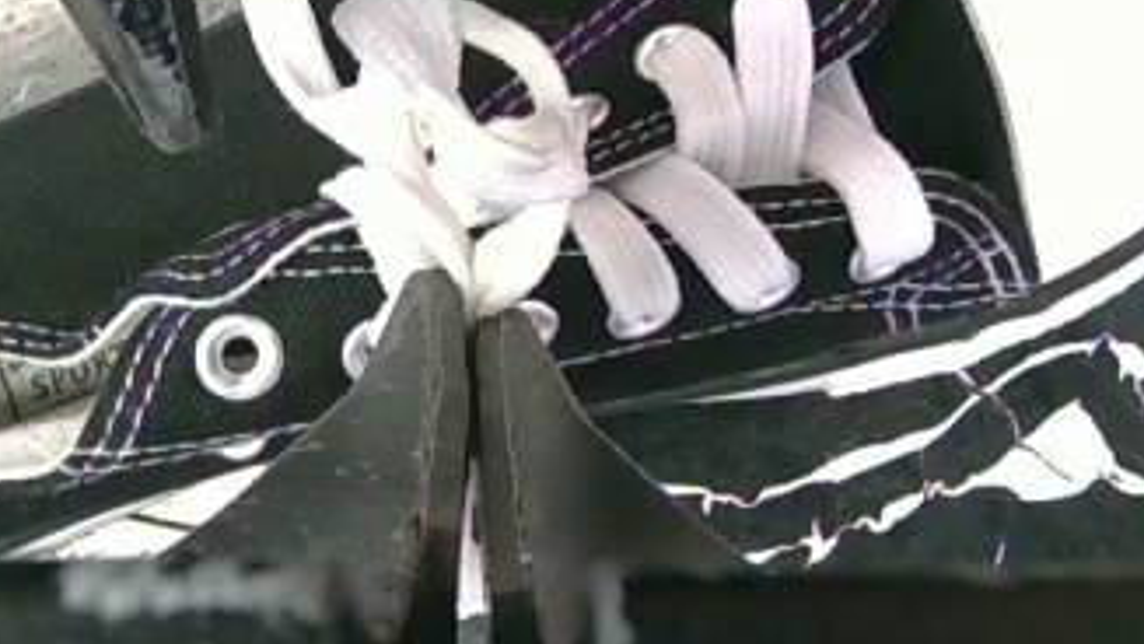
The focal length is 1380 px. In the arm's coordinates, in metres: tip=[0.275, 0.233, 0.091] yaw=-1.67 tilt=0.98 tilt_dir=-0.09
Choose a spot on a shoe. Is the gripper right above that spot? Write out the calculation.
Shoe: at (1023, 12)
Spot straight below the gripper: (473, 336)
Gap right in the image: about 0.072 m
Gap up in the image: about 0.040 m
Image right, in the arm's axes = (cos(yaw), sin(yaw)) = (cos(-1.67), sin(-1.67)) = (-0.099, -0.995)
Image up, in the arm's axes = (-sin(yaw), cos(yaw)) = (0.995, -0.099)
Move = gap right * image right + gap up * image up = 0.072 * (-0.099, -0.995) + 0.040 * (0.995, -0.099) = (0.033, -0.076) m
New position = tip + move = (0.275, 0.233) + (0.033, -0.076) = (0.308, 0.157) m
Length of the move = sqrt(0.033^2 + (-0.076)^2) = 0.083 m
Lined up (within 0.02 m)? 0.083 >= 0.02, so no
